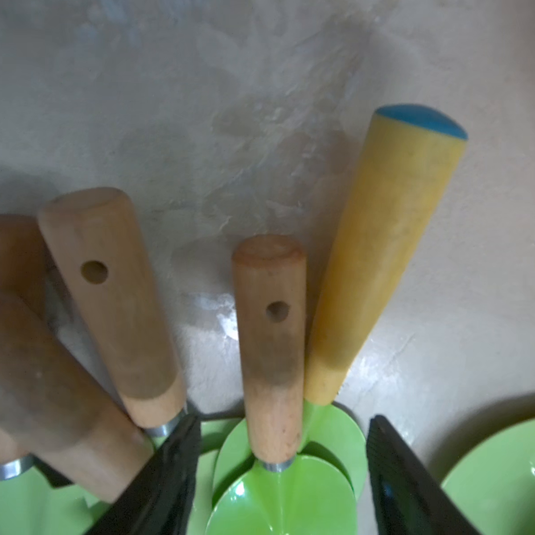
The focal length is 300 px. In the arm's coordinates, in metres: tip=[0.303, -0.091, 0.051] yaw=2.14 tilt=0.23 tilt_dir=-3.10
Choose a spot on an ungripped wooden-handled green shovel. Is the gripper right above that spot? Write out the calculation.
Ungripped wooden-handled green shovel: at (269, 351)
Where the gripper would land: (290, 409)
Offset right in the image ≈ -0.007 m
Offset up in the image ≈ 0.025 m
Image right, in the arm's axes = (cos(yaw), sin(yaw)) = (cos(2.14), sin(2.14)) = (-0.539, 0.842)
Image up, in the arm's axes = (-sin(yaw), cos(yaw)) = (-0.842, -0.539)
Move = offset right · image right + offset up · image up = -0.007 · (-0.539, 0.842) + 0.025 · (-0.842, -0.539) = (-0.017, -0.019) m
Goal = tip + move = (0.303, -0.091) + (-0.017, -0.019) = (0.286, -0.110) m
Distance to move = √((-0.017)² + (-0.019)²) = 0.025 m
Lined up (within 0.02 m)? 0.025 ≥ 0.02, so no
